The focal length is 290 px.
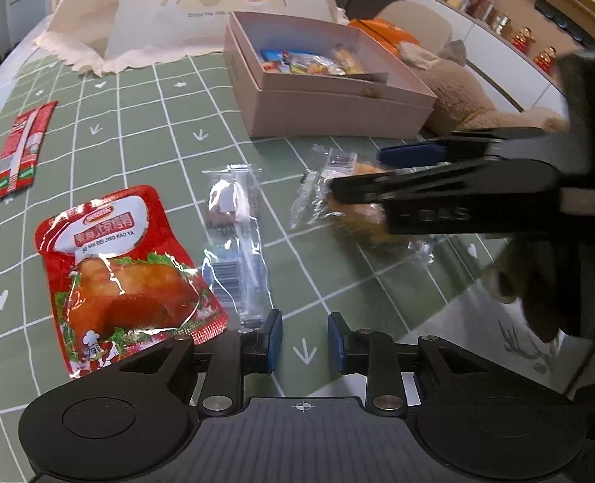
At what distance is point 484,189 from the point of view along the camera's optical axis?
97 millimetres

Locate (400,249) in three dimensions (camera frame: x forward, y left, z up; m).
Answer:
(0.222, -0.083, -0.006)

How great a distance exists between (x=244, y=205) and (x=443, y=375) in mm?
170

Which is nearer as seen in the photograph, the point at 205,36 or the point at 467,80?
the point at 467,80

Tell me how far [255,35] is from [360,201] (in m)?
0.306

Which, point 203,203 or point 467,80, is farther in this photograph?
point 467,80

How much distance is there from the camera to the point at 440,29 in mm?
897

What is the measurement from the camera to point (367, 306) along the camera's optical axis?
188 millimetres

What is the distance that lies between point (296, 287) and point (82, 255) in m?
0.137

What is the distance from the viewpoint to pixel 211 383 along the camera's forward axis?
6.8 centimetres

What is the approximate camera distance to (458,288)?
0.217 m

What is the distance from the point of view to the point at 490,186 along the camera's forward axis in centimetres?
9.8

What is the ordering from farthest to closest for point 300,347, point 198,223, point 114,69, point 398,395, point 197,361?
point 114,69
point 198,223
point 300,347
point 197,361
point 398,395

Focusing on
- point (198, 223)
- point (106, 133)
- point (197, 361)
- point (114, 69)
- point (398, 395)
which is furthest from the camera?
point (114, 69)

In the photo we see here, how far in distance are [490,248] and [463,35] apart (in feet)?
3.979

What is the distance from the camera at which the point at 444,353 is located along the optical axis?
0.081 meters

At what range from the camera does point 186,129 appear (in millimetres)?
236

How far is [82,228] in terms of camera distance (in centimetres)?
14.8

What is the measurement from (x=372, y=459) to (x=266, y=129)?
250 millimetres

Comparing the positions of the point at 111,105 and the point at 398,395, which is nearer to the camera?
the point at 398,395

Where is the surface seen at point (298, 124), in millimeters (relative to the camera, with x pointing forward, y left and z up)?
(251, 0, 107)

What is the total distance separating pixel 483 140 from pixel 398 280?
0.119 m

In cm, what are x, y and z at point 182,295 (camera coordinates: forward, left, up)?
(15.0, 6.4, -3.0)
